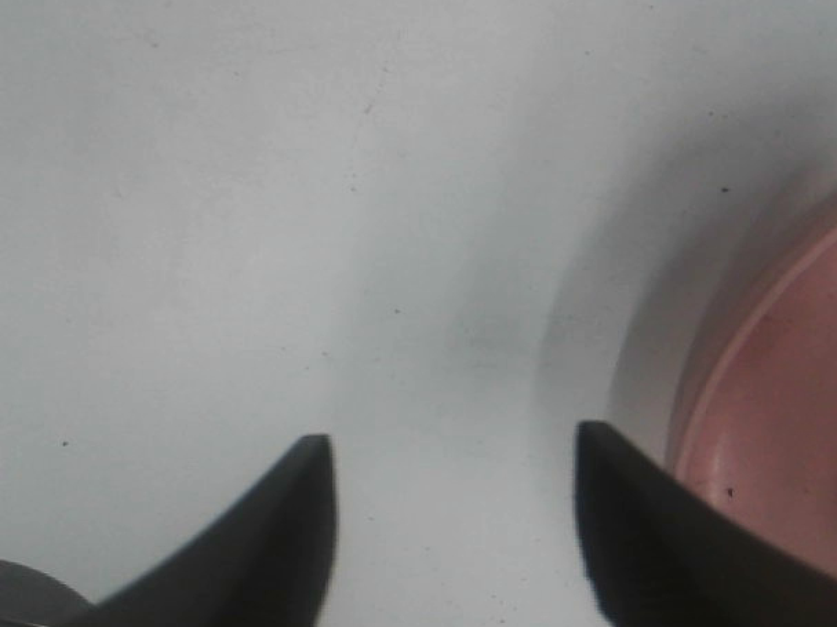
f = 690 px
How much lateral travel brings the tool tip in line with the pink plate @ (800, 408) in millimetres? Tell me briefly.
Just about 106 mm to the right.
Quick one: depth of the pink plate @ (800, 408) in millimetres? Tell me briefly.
202 mm, roughly.
